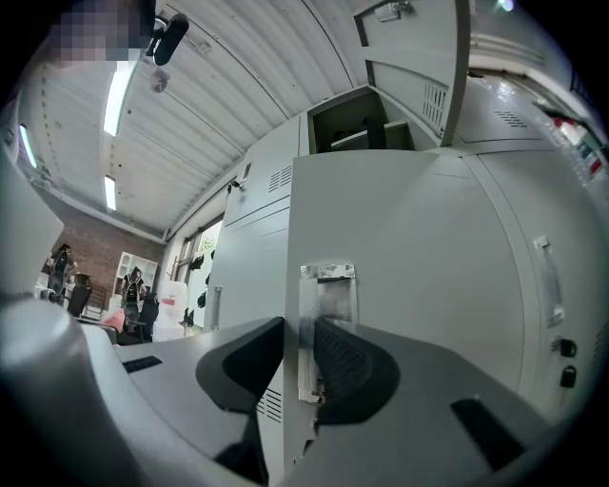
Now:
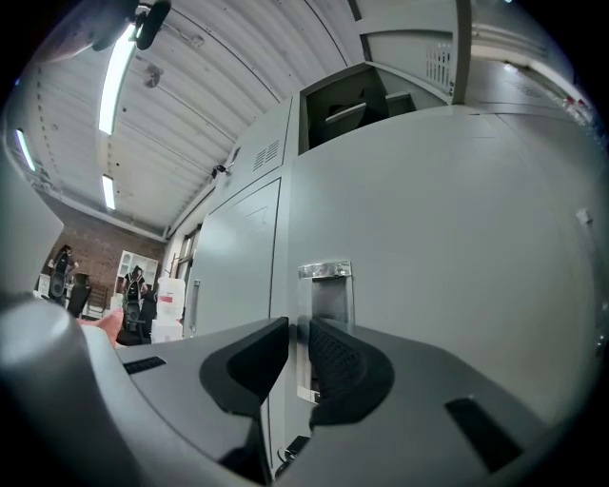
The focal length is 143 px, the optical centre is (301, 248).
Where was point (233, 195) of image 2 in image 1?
[250, 212]
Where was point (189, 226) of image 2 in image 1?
[190, 229]
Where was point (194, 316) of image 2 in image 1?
[216, 318]
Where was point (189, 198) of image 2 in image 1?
[191, 201]
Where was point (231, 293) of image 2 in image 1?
[257, 298]
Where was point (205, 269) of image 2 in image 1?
[226, 277]
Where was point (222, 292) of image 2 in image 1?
[246, 297]
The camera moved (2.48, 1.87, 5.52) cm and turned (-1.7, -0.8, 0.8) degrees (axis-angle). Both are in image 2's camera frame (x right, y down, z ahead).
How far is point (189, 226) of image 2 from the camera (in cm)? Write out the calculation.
In image 1: (190, 229)
Lens distortion: too large to triangulate
Depth ≈ 262.5 cm
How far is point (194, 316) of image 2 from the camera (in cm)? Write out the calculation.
In image 1: (216, 318)
Lens distortion: too large to triangulate
Depth ≈ 23.4 cm
